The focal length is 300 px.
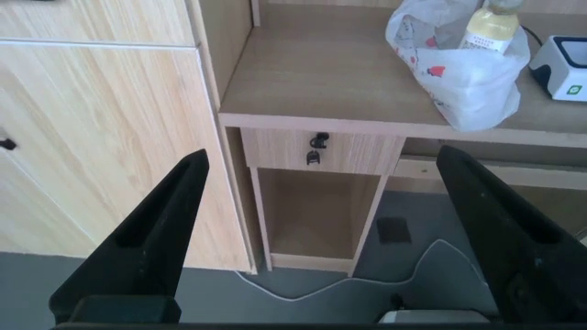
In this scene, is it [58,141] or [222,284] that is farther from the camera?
[222,284]

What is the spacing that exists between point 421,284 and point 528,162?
578mm

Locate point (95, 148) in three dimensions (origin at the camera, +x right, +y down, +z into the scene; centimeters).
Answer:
(-38.4, -4.5, 58.2)

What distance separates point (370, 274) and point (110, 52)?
0.941 meters

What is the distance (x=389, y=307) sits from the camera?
3.145ft

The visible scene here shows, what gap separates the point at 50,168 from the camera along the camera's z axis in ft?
2.123

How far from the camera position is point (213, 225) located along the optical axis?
0.761m

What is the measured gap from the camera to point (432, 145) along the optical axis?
57.8 cm

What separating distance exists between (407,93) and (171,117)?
413 millimetres

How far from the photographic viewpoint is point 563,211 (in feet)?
2.504

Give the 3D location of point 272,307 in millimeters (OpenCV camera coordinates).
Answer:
(-64, 433, 960)

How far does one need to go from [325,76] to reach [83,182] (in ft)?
1.915

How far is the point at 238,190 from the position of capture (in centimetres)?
66.0

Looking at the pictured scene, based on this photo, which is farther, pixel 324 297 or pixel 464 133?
pixel 324 297

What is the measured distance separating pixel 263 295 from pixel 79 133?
0.707m

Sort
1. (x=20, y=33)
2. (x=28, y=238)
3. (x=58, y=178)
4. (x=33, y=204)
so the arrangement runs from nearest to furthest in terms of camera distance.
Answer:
(x=20, y=33) → (x=58, y=178) → (x=33, y=204) → (x=28, y=238)

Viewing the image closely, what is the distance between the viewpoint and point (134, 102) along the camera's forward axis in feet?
1.600

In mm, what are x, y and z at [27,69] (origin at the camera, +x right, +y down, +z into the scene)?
(-410, -160, 460)

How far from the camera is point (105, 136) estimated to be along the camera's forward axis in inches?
21.75

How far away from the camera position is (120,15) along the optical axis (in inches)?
15.15

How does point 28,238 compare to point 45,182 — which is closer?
point 45,182

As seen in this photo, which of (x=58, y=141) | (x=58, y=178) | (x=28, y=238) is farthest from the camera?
(x=28, y=238)

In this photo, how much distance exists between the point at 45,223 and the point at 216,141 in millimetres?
686
